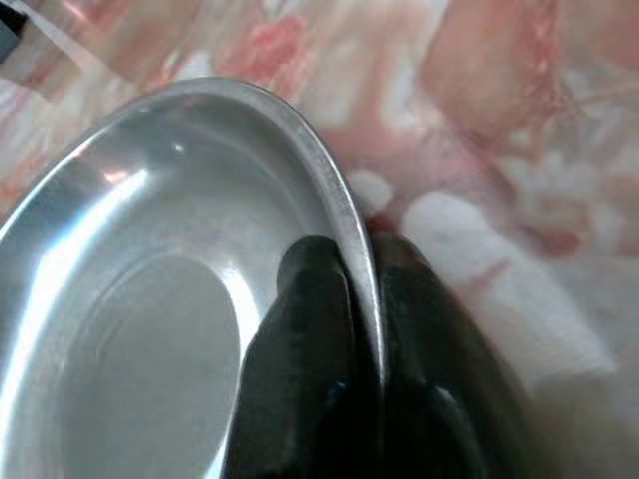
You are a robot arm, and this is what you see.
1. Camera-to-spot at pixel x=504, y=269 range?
9.6 centimetres
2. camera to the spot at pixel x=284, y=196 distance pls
12.3 centimetres
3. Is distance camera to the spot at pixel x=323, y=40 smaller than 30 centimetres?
Yes
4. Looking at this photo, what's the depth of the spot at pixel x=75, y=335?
16.9 centimetres
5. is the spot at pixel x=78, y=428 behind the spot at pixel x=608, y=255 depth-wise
Yes
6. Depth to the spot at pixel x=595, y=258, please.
8.7 centimetres
